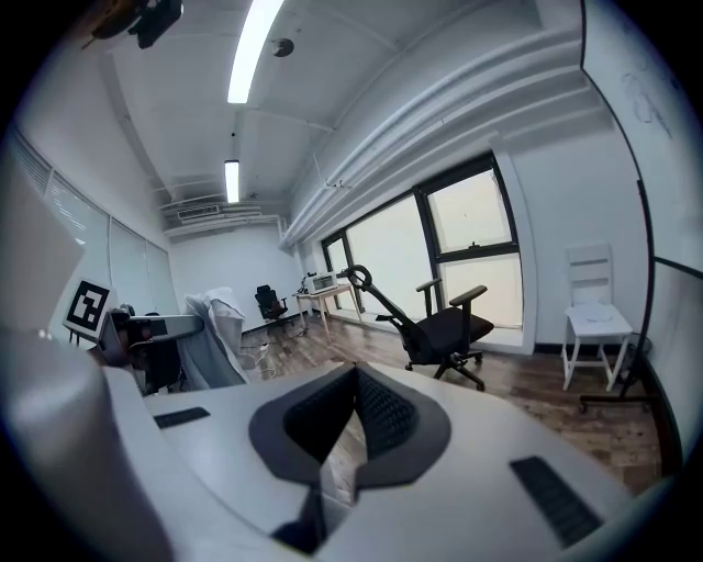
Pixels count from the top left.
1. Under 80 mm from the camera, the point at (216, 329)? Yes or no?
no
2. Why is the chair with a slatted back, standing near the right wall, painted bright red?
That chair is white, not bright red.
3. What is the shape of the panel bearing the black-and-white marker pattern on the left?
Roughly square
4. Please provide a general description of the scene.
The photo shows a room with pale walls, wood-look flooring and exposed pipes near the ceiling, seen through a wide-angle lens. Several pieces of furniture stand around the room, beside a row of dark-framed windows. The pale body of a device with dark parts fills the foreground.
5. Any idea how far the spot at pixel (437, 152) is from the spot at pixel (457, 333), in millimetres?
1524 mm
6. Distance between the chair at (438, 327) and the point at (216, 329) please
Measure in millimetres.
1245 mm
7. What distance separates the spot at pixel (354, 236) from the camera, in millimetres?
2906 mm
